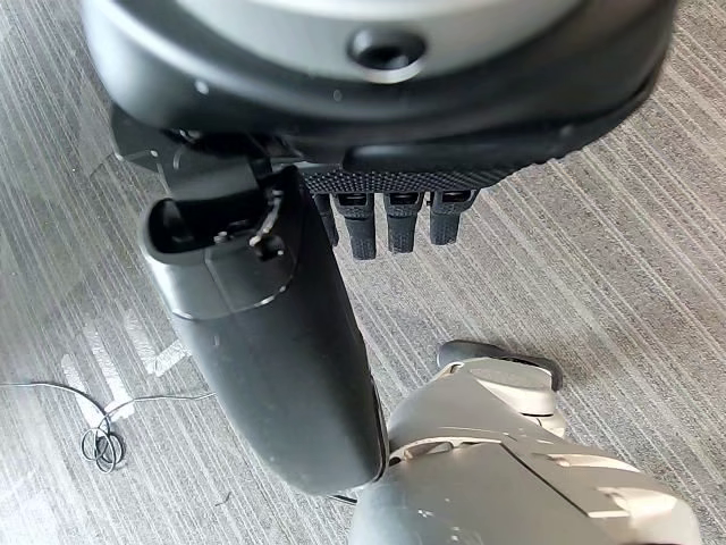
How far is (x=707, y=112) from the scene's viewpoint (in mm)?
471

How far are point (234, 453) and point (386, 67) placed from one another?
0.793 m

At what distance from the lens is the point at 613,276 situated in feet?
1.640

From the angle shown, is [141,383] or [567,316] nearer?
[567,316]

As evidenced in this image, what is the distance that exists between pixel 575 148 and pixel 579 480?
0.392 ft

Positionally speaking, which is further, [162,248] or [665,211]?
[665,211]

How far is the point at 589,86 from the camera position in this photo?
0.163 feet

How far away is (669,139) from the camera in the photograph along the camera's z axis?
48.3 centimetres

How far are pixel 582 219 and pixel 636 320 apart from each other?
164 mm

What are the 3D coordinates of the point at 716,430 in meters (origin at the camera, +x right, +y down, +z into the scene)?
(0.485, 0.201, 0.459)

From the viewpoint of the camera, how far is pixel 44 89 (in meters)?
0.925

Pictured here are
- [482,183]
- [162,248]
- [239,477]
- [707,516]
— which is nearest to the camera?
[162,248]

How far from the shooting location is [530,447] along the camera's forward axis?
0.463 ft

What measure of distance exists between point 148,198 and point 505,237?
2.528ft

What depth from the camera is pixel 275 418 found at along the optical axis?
66mm

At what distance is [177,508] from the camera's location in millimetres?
728

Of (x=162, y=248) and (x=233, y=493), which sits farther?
(x=233, y=493)

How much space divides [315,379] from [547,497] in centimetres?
9.8

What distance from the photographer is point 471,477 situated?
0.121 m

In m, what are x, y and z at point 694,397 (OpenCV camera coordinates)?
(0.460, 0.158, 0.468)

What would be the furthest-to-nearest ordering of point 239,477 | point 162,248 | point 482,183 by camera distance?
point 239,477 > point 482,183 > point 162,248

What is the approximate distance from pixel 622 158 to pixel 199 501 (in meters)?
0.985

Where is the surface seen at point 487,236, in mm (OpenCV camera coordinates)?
(203, -76, 554)
